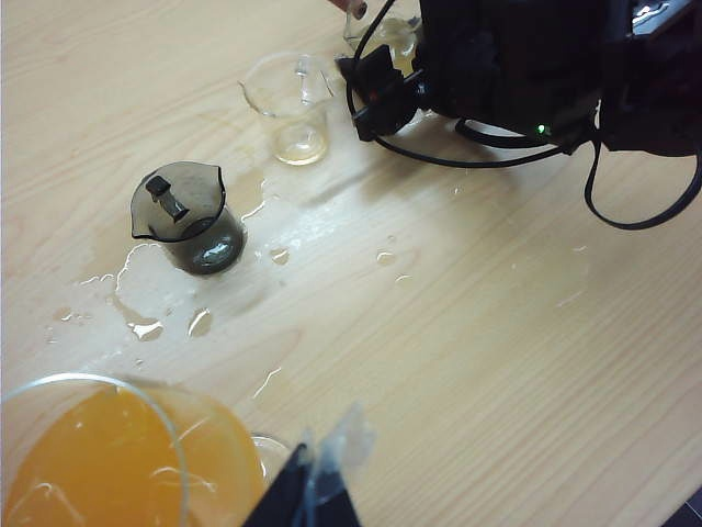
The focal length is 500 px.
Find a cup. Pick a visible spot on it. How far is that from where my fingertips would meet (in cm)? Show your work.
Where the fingertips would meet: at (311, 464), depth: about 9.5 cm
Cup: at (286, 85), depth: about 43.3 cm
Ahead = object depth - fingertip depth = 43.3 - 9.5 = 33.8 cm
Right of the fingertips: about -5.4 cm
Down from the fingertips: about -19.4 cm
Distance = sqrt(ahead^2 + right^2 + down^2) = sqrt(33.8^2 + (-5.4)^2 + (-19.4)^2) = 39.3 cm
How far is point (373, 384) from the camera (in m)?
0.323
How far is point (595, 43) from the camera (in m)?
0.246
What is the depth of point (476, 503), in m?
0.292
